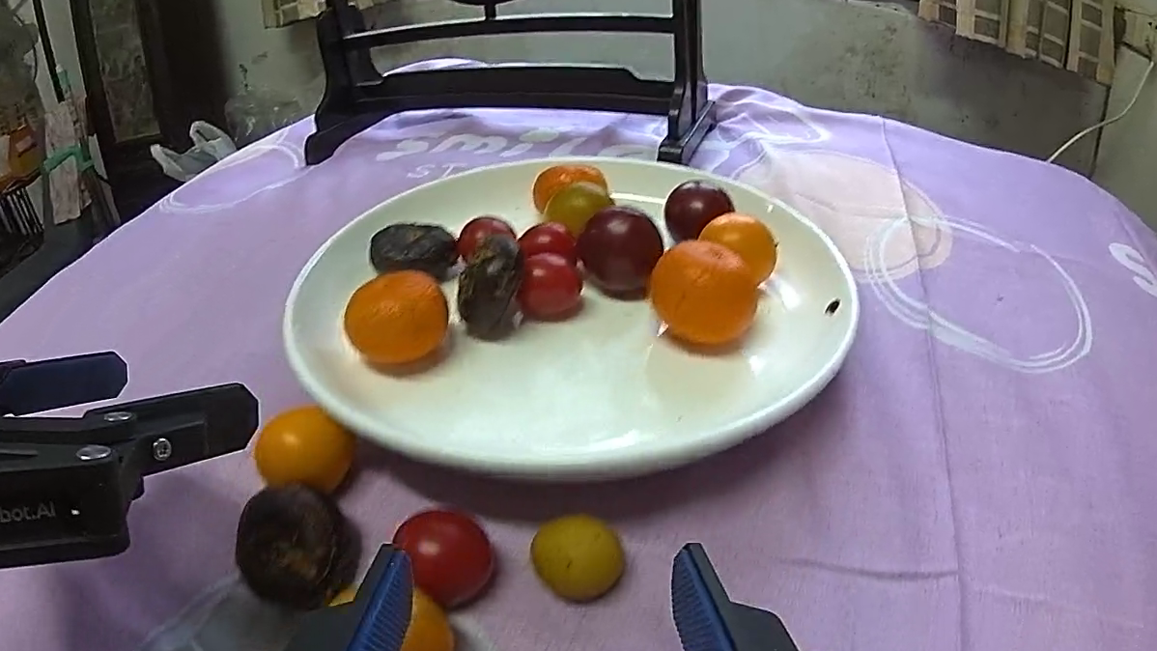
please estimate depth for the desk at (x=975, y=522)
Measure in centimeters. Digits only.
17.3
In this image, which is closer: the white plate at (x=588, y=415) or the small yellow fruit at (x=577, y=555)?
small yellow fruit
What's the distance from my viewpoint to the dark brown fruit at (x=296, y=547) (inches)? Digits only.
6.8
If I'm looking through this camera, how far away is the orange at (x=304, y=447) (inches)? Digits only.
7.7
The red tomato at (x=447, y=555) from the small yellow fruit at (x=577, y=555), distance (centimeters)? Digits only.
3.7
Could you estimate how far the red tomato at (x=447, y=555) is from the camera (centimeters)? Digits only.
16.6
